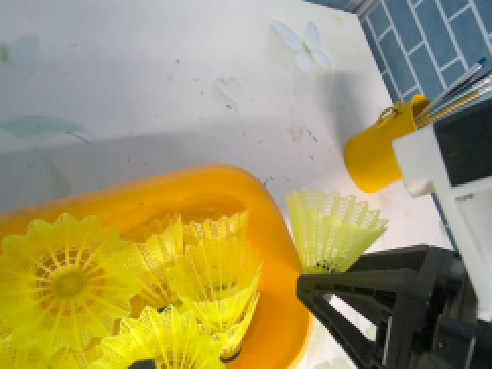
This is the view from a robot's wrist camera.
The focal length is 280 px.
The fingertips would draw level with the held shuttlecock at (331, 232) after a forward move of 9.4 centimeters.
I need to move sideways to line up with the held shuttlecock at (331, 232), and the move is 3.0 centimeters right.
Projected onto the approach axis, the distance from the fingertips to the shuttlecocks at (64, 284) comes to 5.8 centimeters.
